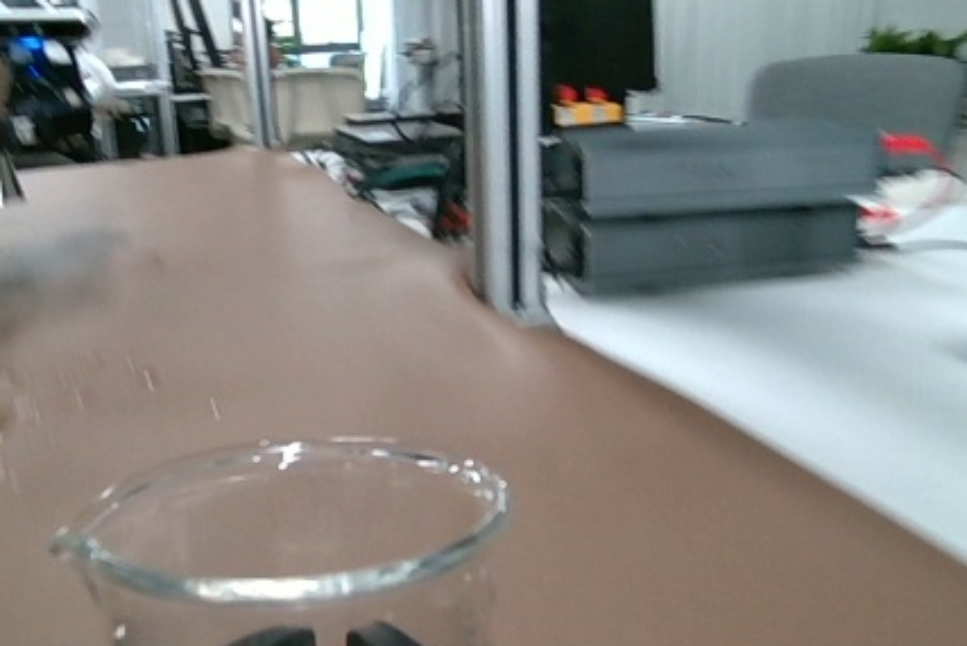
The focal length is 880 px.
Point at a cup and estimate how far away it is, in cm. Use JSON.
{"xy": [293, 592], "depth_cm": 9.5}
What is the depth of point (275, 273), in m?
0.808
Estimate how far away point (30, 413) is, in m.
0.522
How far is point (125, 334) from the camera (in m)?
0.662
